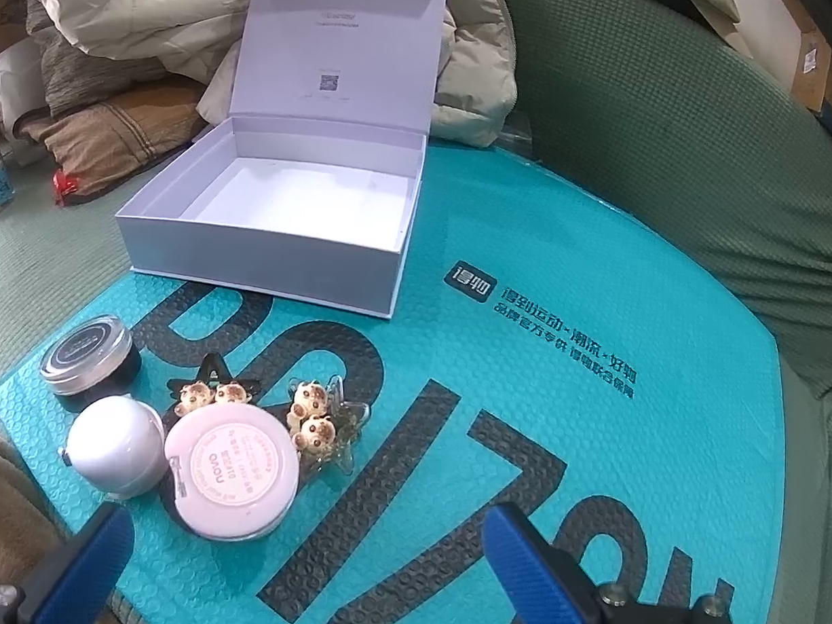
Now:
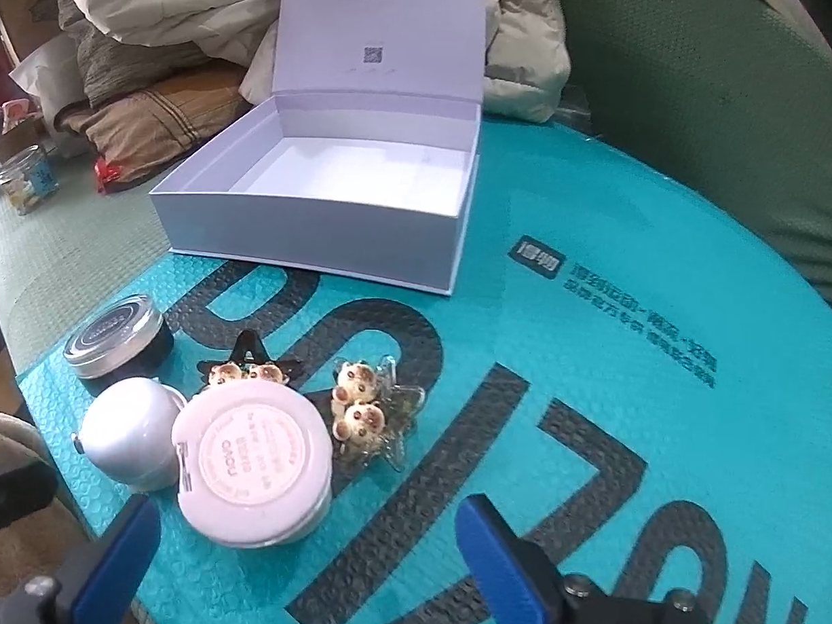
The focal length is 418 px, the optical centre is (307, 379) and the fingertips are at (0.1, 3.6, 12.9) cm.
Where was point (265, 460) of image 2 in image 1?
[246, 470]
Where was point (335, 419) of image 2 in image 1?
[292, 431]
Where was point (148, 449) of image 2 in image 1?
[132, 461]
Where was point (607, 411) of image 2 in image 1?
[530, 420]
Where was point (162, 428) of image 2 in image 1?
[143, 443]
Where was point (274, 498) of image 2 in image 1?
[255, 500]
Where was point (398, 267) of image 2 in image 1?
[344, 293]
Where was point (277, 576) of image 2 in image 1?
[247, 568]
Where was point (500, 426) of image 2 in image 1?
[434, 434]
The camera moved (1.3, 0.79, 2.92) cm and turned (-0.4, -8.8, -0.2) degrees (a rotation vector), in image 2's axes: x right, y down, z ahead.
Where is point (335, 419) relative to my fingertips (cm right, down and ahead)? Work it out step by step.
In image 1: (292, 431)
Lens distortion: small
Without the rotation = (292, 431) rotated by (0.4, 8.8, 0.2) degrees = (356, 428)
Parallax in x = 356 - 335 = 21 px
Pixels from centre = 356 - 307 = 49 px
Depth = (focal length * move right - pixels from centre * move ahead) / parallax = (418 * 1.3 - 49 * 2.92) / 21 = (543.4 - 143.08) / 21 = 400.32 / 21 = 19.1 cm
Right of the camera = (x - centre x) * depth / focal length = (335 - 307) * 19.1 / 418 = 1.3 cm
Down from the camera = (y - centre y) * depth / focal length = (419 - 379) * 19.1 / 418 = 1.8 cm
From the fingertips = (right, down, depth) - fingertips = (1.3, 1.8, 19.1) - (0.1, 3.6, 12.9) = (1.2, -1.8, 6.2) cm
Between the fingers? no
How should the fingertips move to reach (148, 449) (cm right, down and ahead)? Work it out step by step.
In image 1: (132, 461)
Lens distortion: too large to triangulate
Estimated depth ≈ 16.2 cm
Right of the camera ≈ -6.5 cm
Down from the camera ≈ 2.8 cm
From the fingertips = (right, down, depth) - fingertips = (-6.5, 2.8, 16.2) - (0.1, 3.6, 12.9) = (-6.6, -0.8, 3.3) cm
Between the fingers? no
